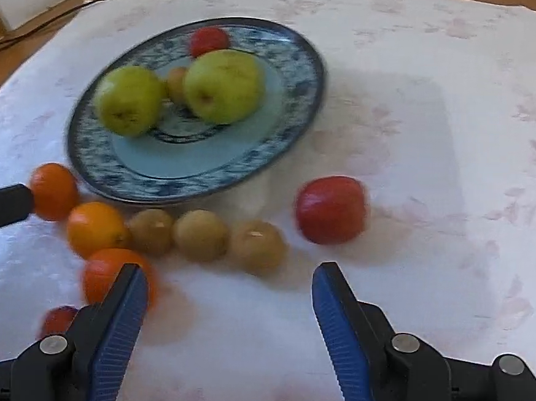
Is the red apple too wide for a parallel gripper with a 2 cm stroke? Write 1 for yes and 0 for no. 1
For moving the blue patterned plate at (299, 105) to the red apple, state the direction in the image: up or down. Down
